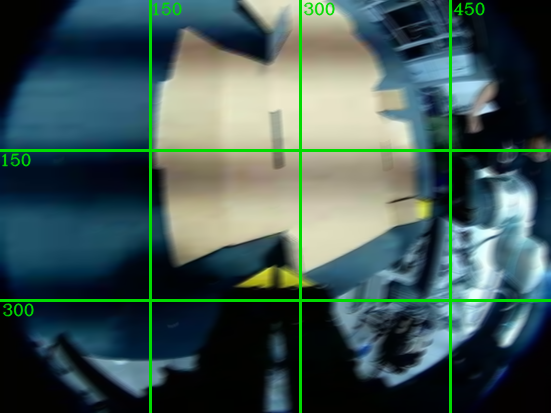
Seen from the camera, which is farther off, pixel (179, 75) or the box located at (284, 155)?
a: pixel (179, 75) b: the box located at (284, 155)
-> b: the box located at (284, 155)
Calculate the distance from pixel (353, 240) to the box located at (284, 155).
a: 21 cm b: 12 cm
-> b: 12 cm
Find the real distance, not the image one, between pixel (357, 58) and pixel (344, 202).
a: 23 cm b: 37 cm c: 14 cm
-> a: 23 cm
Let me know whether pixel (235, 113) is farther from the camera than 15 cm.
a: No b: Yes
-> a: No
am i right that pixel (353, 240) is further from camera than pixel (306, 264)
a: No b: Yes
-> b: Yes
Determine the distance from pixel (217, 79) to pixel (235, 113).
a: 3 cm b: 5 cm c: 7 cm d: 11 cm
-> a: 3 cm
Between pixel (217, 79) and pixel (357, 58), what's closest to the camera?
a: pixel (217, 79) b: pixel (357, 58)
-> a: pixel (217, 79)
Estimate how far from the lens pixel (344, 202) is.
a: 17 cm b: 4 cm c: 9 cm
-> a: 17 cm
